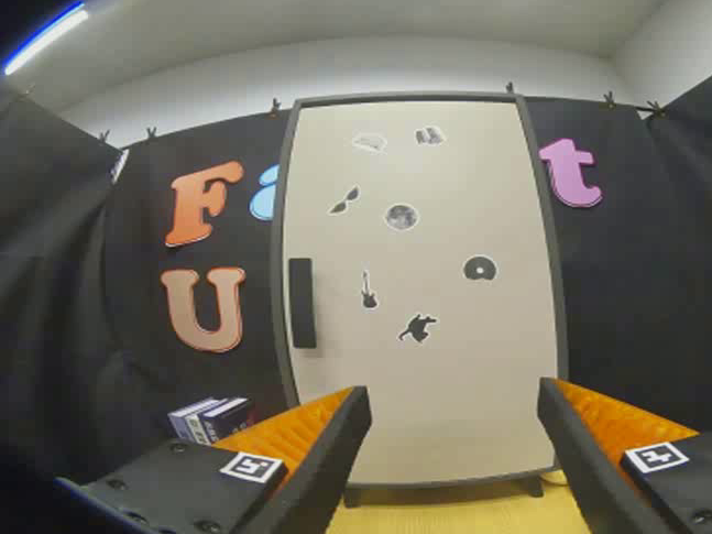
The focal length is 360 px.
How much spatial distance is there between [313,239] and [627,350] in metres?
0.94

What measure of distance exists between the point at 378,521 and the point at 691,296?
1138 millimetres

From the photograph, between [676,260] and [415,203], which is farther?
[676,260]

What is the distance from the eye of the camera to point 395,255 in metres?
0.50

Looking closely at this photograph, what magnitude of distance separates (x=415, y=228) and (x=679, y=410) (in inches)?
43.05

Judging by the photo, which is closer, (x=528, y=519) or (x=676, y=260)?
(x=528, y=519)

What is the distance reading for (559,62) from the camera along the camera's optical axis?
1468mm

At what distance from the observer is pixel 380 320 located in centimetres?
48.6

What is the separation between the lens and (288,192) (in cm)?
54.8

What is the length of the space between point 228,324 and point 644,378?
125.0 centimetres

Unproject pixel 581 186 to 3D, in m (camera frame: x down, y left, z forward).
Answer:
(-0.287, -0.665, 0.908)

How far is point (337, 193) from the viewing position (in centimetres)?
53.4

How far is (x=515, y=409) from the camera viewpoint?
435mm

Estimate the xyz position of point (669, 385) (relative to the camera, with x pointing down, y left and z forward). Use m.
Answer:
(0.439, -0.926, 0.734)

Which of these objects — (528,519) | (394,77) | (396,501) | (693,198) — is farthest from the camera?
(394,77)

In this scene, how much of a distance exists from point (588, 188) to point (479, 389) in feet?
2.76

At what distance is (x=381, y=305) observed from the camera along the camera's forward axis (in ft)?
1.61

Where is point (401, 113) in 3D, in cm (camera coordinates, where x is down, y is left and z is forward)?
(-29.2, -6.2, 54.9)

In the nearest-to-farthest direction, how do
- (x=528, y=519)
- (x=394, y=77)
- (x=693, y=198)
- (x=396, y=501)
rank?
(x=528, y=519)
(x=396, y=501)
(x=693, y=198)
(x=394, y=77)

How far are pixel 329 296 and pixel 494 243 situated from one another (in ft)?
0.81

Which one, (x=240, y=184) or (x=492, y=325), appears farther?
(x=240, y=184)

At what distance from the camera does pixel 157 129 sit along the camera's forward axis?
154.5 cm

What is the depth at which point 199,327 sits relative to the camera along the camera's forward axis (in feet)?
3.36
